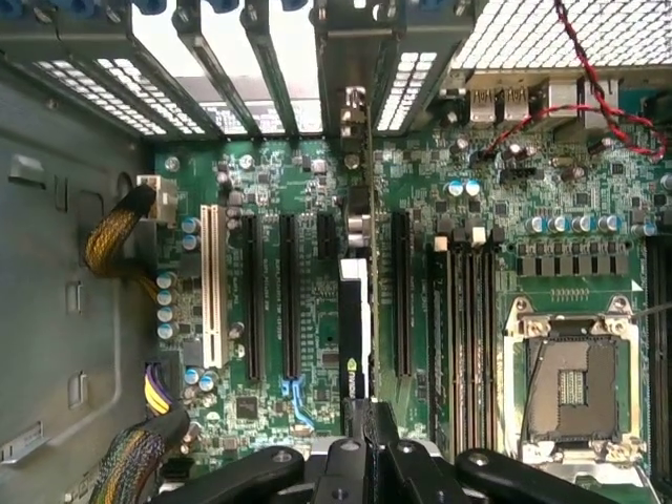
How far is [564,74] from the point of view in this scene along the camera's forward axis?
7.72 inches

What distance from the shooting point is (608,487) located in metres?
0.229

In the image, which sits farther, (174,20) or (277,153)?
(277,153)

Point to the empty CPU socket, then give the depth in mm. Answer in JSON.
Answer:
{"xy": [571, 382], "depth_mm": 229}

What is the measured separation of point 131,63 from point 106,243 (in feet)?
0.224

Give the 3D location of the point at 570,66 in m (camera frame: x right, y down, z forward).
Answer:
(0.111, -0.089, 0.192)

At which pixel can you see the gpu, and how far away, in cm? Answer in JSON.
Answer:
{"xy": [357, 305], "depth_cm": 15.8}

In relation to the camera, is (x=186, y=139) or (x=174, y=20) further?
(x=186, y=139)

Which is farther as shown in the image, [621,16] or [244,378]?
[244,378]

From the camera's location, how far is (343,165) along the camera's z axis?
23.1 centimetres

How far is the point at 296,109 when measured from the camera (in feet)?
0.624

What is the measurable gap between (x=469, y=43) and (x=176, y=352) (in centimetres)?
21.0

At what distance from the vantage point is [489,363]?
22.9cm

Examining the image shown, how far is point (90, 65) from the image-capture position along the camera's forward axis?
13.6 cm

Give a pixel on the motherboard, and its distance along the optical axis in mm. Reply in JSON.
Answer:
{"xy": [515, 198], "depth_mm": 231}

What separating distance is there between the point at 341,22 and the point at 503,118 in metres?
0.127

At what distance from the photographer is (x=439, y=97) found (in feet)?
0.690

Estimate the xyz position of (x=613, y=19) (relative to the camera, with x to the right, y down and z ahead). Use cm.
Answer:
(10.3, -8.8, 15.1)

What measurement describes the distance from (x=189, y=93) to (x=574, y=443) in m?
0.265

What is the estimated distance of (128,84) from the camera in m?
0.153
